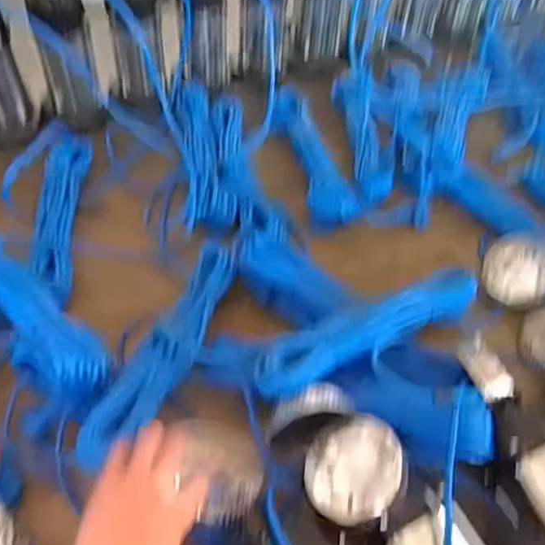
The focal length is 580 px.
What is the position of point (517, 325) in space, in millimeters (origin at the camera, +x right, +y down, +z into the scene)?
(353, 77, 827)

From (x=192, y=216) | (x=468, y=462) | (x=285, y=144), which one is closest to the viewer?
(x=468, y=462)

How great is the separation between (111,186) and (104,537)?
68.1 centimetres

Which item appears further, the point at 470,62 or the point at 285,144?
the point at 470,62

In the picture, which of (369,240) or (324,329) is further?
(369,240)

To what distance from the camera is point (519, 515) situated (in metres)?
0.64

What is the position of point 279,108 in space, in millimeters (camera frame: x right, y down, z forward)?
(14, -323, 1149)

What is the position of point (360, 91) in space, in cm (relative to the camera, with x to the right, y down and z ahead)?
(16.6, -33.9, 109.2)

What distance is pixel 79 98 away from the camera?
1.08m

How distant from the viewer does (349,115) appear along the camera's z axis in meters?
1.12

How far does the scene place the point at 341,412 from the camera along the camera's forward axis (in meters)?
0.63

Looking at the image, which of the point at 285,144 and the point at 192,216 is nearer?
the point at 192,216

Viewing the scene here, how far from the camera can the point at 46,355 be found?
0.68 metres

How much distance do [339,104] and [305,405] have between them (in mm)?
744

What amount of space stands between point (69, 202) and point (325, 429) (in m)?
0.56

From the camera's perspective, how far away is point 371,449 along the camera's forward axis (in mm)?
598

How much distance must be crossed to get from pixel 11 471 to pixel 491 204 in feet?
2.75

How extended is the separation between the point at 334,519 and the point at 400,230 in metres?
0.52

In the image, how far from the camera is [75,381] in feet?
2.18

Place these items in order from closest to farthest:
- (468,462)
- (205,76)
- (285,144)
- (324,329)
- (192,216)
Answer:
(468,462)
(324,329)
(192,216)
(285,144)
(205,76)

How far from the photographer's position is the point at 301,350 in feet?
2.12

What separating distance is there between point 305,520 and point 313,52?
1.00m

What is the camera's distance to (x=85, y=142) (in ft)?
3.25
